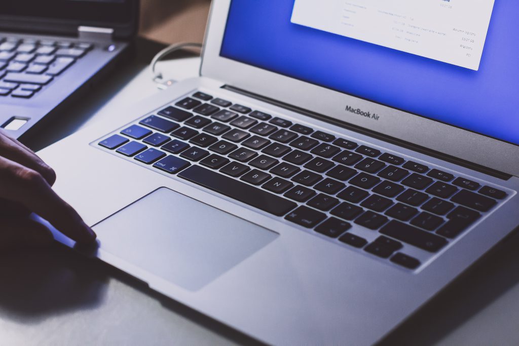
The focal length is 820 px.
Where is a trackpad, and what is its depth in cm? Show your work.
Pixel: (180, 238)
Edge pixels: (93, 228), (272, 240)
Span in the image = √((272 − 93)² + (240 − 228)²) = 179 px
Actual span ≈ 12.2 cm
Distance = focal length × actual span ÷ span in the image = 820 × 12.2 ÷ 179 = 55.9 cm
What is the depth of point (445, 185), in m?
0.600
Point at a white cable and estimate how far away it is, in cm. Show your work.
Pixel: (168, 52)
Edge pixels: (151, 69), (192, 42)
Span in the image = √((192 − 151)² + (69 − 42)²) = 49 px
Actual span ≈ 5.0 cm
Distance = focal length × actual span ÷ span in the image = 820 × 5.0 ÷ 49 = 83.7 cm
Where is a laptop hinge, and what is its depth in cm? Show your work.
Pixel: (95, 33)
Edge pixels: (77, 32), (113, 34)
Span in the image = √((113 − 77)² + (34 − 32)²) = 36 px
Actual span ≈ 3.6 cm
Distance = focal length × actual span ÷ span in the image = 820 × 3.6 ÷ 36 = 82.0 cm
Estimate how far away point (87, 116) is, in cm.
73.3
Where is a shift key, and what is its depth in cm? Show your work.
Pixel: (27, 78)
Edge pixels: (4, 77), (51, 80)
Span in the image = √((51 − 4)² + (80 − 77)²) = 47 px
Actual span ≈ 4.2 cm
Distance = focal length × actual span ÷ span in the image = 820 × 4.2 ÷ 47 = 73.3 cm
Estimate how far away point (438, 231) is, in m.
0.558
